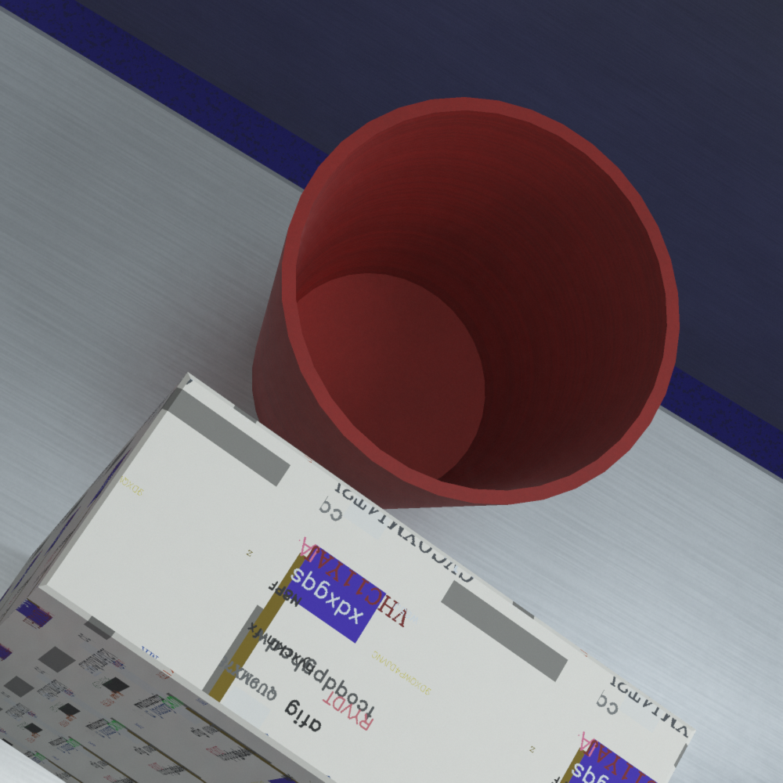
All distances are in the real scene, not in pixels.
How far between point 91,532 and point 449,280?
0.227 metres

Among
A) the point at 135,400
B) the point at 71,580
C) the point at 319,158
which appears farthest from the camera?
the point at 319,158

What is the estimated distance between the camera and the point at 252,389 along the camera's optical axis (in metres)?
0.489

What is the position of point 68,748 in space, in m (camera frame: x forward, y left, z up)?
(0.404, 0.065, -0.072)

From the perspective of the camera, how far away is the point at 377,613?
0.293 meters

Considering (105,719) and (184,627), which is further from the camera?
(105,719)

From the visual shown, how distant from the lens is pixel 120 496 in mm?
286

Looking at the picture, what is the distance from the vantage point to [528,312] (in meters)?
0.482

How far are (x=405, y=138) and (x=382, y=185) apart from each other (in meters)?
0.022

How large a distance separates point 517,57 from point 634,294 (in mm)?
582

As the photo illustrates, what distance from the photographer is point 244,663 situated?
0.937 feet

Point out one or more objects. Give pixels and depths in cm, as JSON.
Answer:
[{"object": "cup", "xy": [467, 310], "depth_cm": 50.2}]

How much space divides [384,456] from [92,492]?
84mm

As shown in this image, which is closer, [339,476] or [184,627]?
[184,627]

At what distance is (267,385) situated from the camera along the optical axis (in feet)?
1.498

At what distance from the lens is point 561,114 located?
40.85 inches

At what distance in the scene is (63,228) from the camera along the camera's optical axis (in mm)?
485

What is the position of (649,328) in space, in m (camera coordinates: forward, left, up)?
(0.439, -0.057, 0.014)
